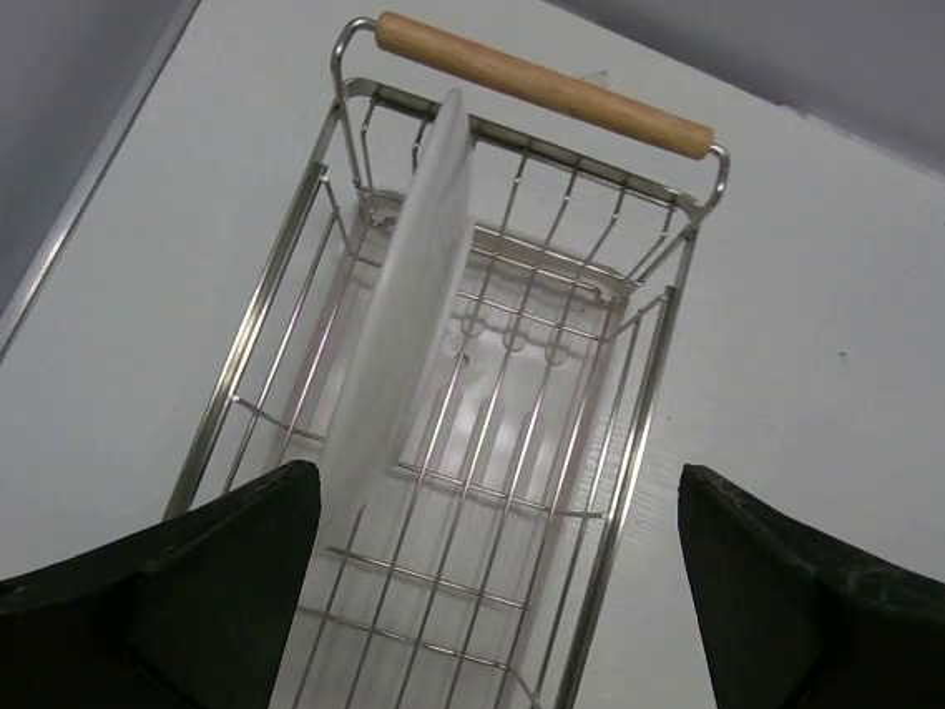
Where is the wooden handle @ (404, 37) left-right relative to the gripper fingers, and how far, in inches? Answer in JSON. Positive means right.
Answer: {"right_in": -1.6}
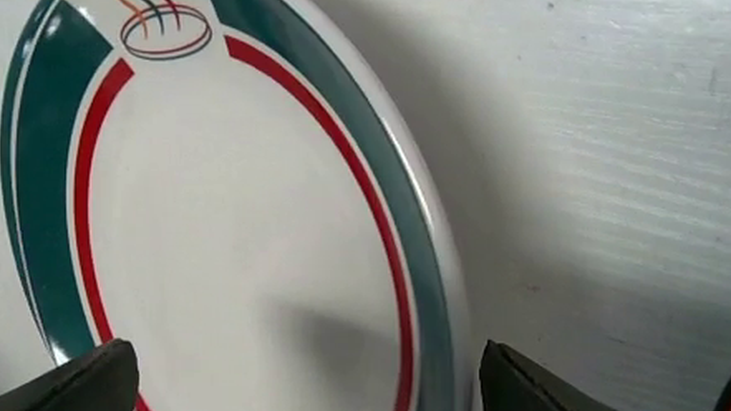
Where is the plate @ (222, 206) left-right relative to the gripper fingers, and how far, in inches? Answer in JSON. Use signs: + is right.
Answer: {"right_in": -1.2}
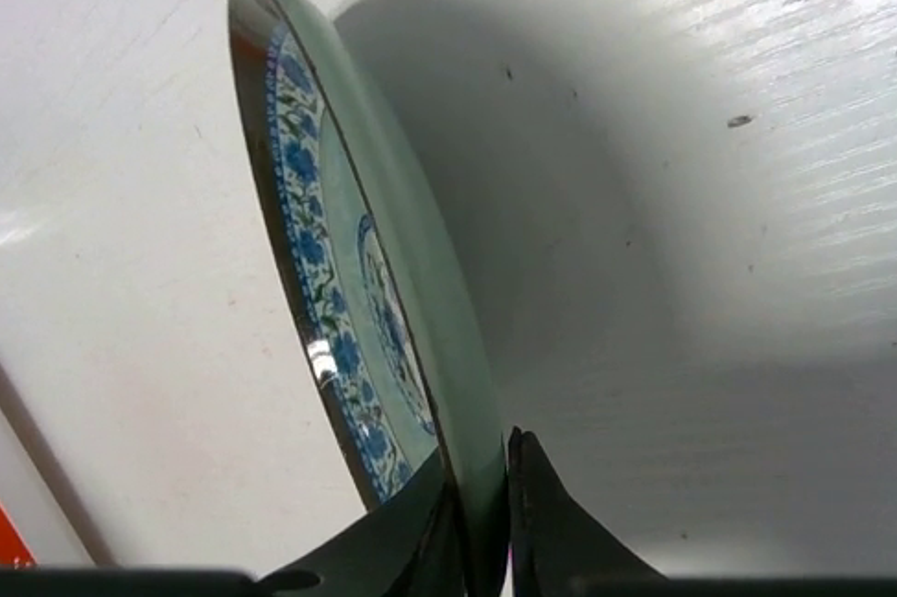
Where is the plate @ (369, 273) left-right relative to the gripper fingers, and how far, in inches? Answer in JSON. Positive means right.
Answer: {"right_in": -1.3}
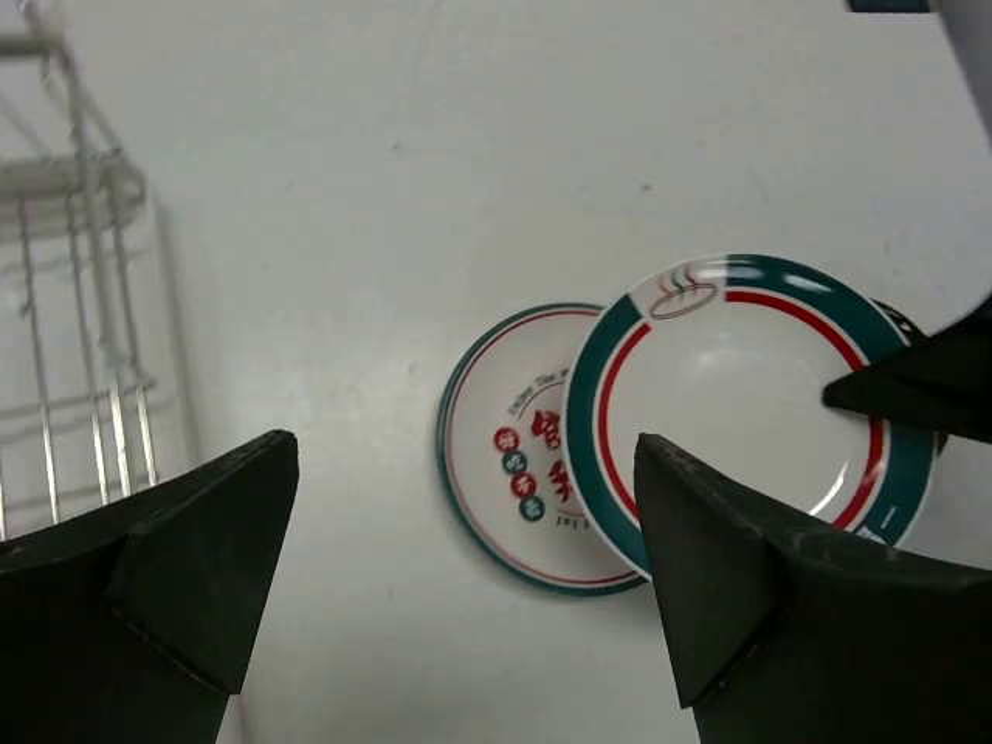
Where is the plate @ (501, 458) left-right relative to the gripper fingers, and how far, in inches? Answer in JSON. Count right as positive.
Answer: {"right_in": 0.6}
